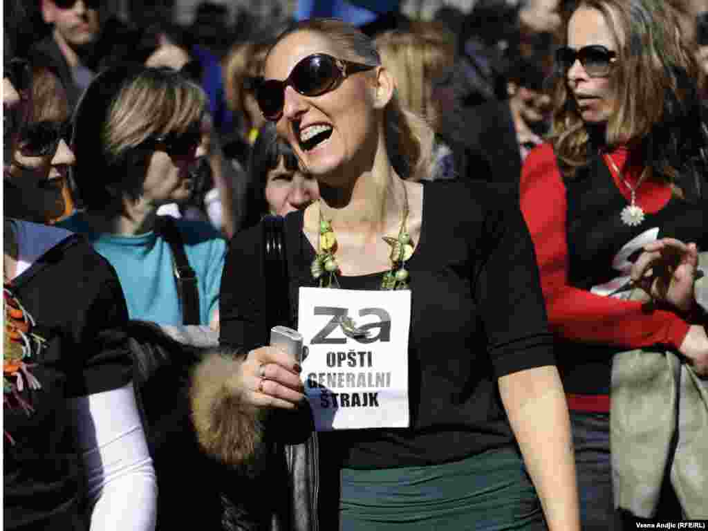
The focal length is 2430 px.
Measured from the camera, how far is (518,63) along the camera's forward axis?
12984 mm

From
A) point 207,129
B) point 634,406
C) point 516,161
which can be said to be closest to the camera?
point 634,406

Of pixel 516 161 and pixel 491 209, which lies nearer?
pixel 491 209

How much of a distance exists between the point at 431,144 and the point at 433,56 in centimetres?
504

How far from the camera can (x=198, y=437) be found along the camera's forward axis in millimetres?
5445

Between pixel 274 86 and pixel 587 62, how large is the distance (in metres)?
2.45

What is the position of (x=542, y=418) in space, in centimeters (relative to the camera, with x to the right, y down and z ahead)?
(42, 35, 548)

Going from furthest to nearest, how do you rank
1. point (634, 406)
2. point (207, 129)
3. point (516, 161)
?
point (516, 161), point (207, 129), point (634, 406)

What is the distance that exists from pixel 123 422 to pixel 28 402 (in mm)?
415

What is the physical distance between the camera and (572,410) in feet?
25.5

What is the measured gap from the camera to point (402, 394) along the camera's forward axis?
5469 mm

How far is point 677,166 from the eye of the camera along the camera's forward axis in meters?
7.99

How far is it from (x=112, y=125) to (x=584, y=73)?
63.1 inches

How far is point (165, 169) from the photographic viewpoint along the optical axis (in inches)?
326

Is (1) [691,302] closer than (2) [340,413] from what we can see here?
No

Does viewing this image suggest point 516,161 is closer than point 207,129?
No

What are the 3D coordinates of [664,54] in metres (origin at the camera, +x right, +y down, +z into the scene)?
(1.04, -0.70, 8.10)

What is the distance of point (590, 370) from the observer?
7.76 metres

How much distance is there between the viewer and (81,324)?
15.2 feet

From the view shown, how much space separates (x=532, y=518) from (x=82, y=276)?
4.54 feet

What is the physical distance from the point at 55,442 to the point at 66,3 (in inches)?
384

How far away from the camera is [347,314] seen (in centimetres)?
555

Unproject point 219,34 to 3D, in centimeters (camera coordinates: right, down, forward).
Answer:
(-117, -201, 2123)
